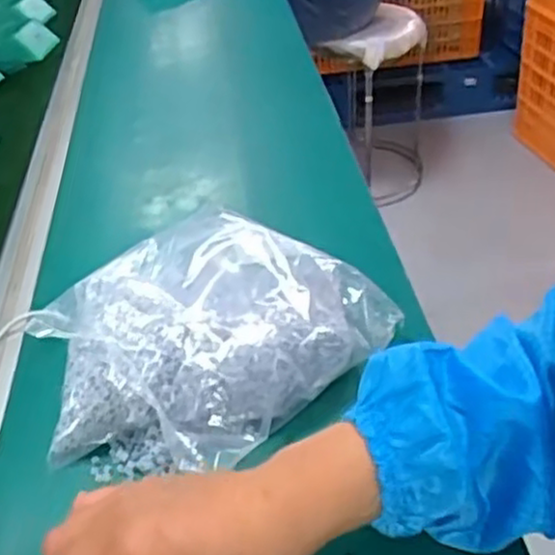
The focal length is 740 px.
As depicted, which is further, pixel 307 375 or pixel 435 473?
pixel 307 375

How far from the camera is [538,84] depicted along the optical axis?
6.682 ft

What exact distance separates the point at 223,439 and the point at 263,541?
108mm

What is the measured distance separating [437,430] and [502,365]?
0.053 metres

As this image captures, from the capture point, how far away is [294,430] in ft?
1.555

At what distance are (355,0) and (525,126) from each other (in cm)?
74.2

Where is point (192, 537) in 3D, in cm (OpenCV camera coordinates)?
(-3.7, 11.4, 33.1)

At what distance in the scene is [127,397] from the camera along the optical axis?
1.481 feet

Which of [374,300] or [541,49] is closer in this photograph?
[374,300]

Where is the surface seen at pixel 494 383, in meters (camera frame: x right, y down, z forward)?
(0.105, 0.051, 0.362)

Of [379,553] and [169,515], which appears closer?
[169,515]

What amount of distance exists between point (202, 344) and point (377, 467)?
0.508 ft

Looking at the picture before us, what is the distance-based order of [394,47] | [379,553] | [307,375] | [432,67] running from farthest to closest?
[432,67]
[394,47]
[307,375]
[379,553]

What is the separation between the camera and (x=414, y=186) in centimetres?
205.3

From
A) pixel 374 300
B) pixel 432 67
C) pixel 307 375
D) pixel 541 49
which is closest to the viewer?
pixel 307 375

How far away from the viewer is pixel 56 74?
0.943 m

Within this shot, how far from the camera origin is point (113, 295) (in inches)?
20.27

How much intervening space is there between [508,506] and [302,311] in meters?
0.178

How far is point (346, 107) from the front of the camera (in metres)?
2.289

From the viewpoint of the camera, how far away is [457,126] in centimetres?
241.6

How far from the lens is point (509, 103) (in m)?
2.451

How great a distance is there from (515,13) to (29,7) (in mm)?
1735

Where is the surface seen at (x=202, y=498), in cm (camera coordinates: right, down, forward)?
(-3.5, 10.2, 34.7)
